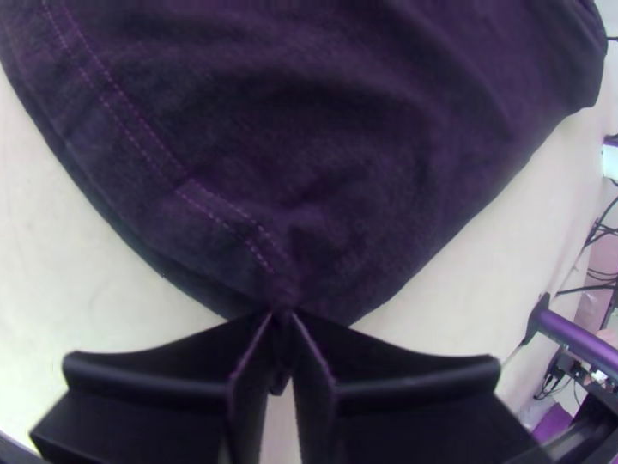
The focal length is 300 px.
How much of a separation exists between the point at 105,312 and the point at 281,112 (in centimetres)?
10.4

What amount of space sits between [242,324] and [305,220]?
47 millimetres

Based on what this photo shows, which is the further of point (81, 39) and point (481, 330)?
point (481, 330)

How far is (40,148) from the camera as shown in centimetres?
6.9

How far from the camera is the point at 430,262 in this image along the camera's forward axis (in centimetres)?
15.0

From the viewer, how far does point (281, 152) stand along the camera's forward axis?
0.106m

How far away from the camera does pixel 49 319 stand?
84 mm

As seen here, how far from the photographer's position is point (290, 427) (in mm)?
148

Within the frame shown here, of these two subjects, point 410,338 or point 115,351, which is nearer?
point 115,351

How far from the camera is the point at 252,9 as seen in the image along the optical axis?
0.086 metres

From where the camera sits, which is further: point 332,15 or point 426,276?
point 426,276

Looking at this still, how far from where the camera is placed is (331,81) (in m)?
0.103

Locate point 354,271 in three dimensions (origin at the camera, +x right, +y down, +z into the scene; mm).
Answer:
(19, 16, 123)

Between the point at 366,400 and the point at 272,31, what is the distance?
11.5 centimetres

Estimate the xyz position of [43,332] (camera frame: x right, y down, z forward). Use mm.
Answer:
(-113, 43, 83)

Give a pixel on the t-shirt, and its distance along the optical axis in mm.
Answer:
(335, 155), 114 mm

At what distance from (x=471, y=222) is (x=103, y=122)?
0.187m

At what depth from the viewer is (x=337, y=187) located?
0.117 metres
